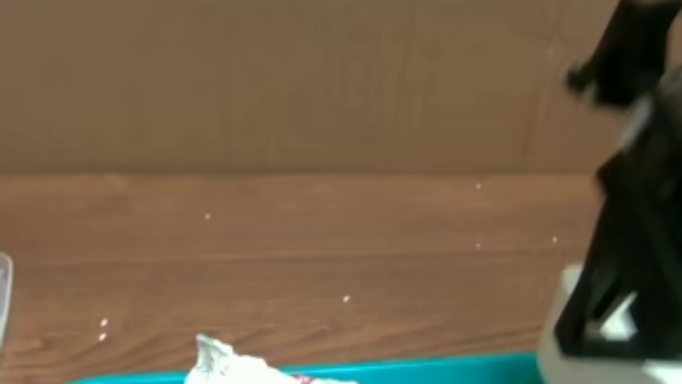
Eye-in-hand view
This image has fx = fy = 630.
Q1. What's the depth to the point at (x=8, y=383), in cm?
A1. I'd estimate 33.2 centimeters.

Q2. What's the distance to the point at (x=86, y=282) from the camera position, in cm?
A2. About 42.7 centimeters from the camera.

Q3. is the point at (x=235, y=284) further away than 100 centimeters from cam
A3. no

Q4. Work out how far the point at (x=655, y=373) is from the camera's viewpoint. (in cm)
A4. I'd estimate 25.0 centimeters.

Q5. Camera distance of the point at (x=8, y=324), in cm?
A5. 37.7 centimeters from the camera.

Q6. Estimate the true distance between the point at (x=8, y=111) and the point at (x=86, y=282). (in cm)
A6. Straight line: 22.1 centimeters.

